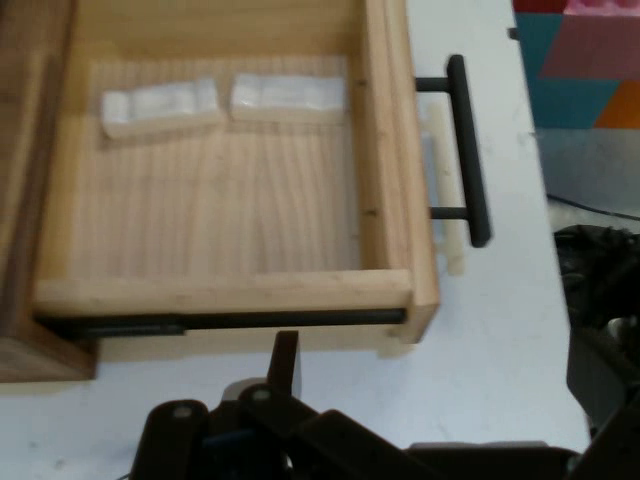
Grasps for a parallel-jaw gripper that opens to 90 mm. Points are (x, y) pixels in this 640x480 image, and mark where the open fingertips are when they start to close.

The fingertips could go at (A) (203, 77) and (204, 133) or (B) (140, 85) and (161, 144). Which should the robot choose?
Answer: A

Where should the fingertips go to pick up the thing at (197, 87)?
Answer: [[185, 78], [191, 138]]

